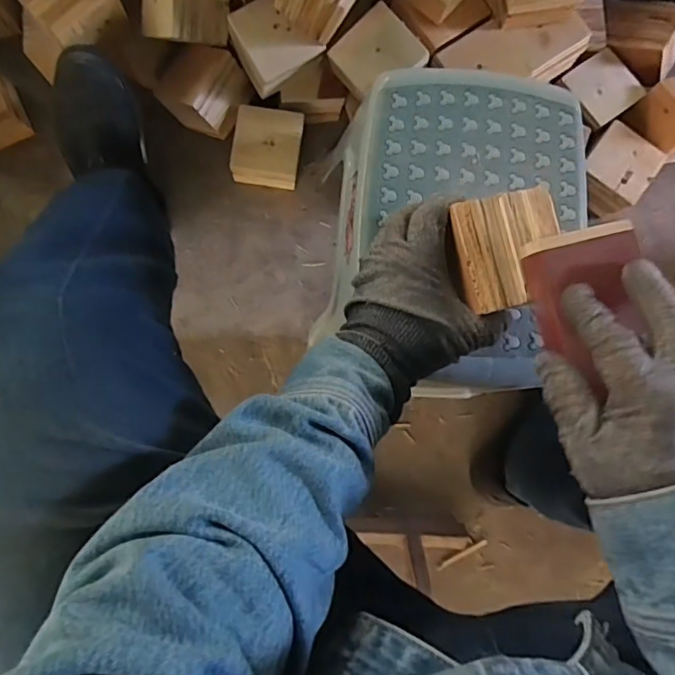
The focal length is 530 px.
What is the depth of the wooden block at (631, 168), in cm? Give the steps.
Edges: (644, 138), (591, 211)
Actual span: about 13.5 cm
Apparent span = sqrt((644 - 591)^2 + (211 - 138)^2) = 90 px
Distance from the camera = focal length * actual span / apparent span = 530 * 13.5 / 90 = 79.5 cm
